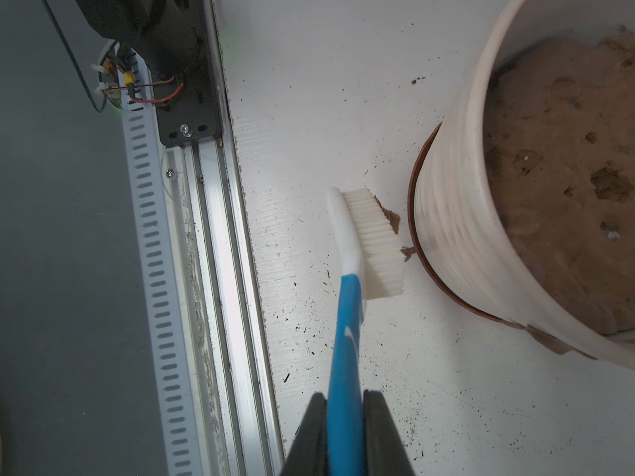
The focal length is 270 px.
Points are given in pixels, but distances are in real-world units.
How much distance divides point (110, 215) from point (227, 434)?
0.269 m

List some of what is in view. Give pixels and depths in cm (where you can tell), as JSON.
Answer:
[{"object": "wide white ribbed ceramic pot", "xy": [455, 231], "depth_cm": 14.0}, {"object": "white-headed scrubbing brush", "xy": [349, 329], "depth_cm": 9.0}, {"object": "terracotta-brown round saucer", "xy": [411, 208]}]

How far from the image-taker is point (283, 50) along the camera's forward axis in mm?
313

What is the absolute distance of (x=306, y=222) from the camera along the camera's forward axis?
29.7 cm

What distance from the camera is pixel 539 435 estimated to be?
0.844 feet

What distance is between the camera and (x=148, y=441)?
0.962 ft

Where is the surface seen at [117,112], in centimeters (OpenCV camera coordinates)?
(-23.7, -13.9, 32.5)

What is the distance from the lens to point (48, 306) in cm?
31.7

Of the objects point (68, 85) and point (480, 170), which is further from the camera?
point (68, 85)

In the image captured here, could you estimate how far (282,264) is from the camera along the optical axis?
29.6cm

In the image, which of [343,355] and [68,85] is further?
[68,85]

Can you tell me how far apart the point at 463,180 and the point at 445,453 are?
11.01 inches

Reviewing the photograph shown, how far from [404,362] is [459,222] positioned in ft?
0.636

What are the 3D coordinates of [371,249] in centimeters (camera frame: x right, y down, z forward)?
(2.6, 0.5, 12.5)

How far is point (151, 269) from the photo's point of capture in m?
0.308

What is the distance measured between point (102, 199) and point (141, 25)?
7.30 inches

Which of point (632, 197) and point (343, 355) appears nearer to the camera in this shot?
point (343, 355)

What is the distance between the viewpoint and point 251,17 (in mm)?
320
